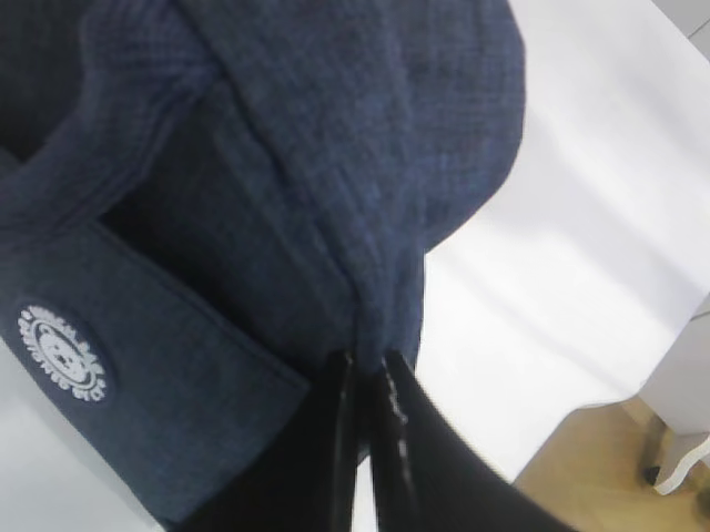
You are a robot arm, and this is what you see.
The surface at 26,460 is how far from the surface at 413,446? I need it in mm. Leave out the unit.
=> 156
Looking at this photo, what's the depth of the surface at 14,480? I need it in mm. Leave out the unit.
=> 178
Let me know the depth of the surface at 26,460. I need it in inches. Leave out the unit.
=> 7.1
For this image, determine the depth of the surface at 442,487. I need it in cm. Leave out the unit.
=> 7.5
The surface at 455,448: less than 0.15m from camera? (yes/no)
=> Yes
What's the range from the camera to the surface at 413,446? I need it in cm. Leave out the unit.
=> 8.6
